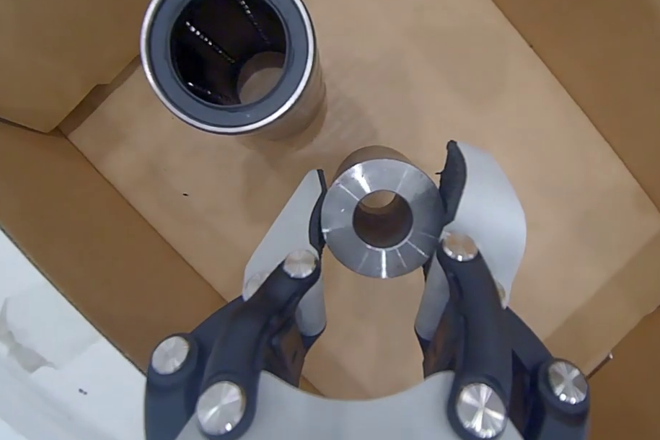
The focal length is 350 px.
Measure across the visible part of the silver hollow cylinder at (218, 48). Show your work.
Actual size ≈ 5.0 cm
Edge pixels: (141, 48), (316, 48)
Size in pixels = 316 − 141 = 175 px
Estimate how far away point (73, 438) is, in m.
0.179
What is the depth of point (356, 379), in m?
0.178
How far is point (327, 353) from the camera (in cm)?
17.6
